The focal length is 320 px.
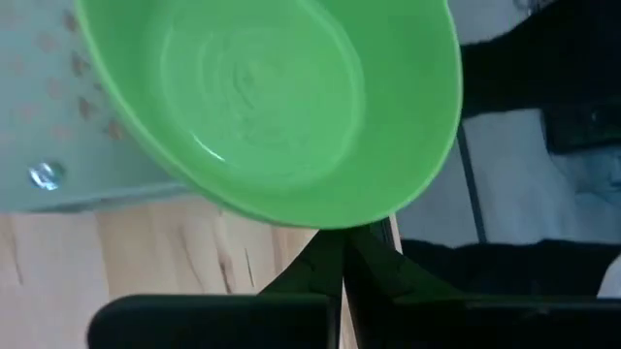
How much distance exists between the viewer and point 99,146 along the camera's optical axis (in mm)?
110

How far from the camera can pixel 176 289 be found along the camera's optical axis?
23.7 centimetres

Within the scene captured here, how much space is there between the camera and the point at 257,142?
11.4 cm

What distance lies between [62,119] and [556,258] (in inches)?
30.33

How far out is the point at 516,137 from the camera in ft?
5.98

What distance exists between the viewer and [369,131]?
0.13 metres

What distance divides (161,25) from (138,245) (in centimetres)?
18.1

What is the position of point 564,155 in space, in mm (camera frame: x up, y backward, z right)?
(144, -2050, 1629)

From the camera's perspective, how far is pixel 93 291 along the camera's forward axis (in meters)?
0.21

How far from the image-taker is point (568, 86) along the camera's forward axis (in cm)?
84.8

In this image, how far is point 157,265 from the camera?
233mm

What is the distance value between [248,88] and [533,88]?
1.06 m

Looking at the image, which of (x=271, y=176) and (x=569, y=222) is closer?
(x=271, y=176)

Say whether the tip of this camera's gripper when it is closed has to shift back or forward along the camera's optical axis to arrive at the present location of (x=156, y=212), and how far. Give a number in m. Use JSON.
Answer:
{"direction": "forward", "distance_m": 0.127}

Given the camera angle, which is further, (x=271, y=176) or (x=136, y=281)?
(x=136, y=281)

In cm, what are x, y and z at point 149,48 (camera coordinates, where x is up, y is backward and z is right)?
(4.0, -9.7, -5.2)

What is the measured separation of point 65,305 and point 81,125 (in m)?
0.16

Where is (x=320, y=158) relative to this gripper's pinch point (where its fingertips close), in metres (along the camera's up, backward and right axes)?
(0.026, -0.013, -0.009)

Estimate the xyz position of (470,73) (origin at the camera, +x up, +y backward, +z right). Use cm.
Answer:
(34.7, -104.1, 51.1)

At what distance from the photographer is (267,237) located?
27.6cm

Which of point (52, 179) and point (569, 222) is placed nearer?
point (52, 179)

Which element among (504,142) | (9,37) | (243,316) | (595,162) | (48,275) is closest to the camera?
(243,316)

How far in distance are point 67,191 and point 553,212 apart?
7.813 ft

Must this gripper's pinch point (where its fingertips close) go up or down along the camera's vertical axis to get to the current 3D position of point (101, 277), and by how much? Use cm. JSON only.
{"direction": "down", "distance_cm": 5.1}

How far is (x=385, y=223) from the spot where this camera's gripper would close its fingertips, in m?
0.23

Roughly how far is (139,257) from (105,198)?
0.14 meters

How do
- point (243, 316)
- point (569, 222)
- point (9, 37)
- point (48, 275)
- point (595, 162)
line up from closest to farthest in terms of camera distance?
point (243, 316), point (9, 37), point (48, 275), point (569, 222), point (595, 162)
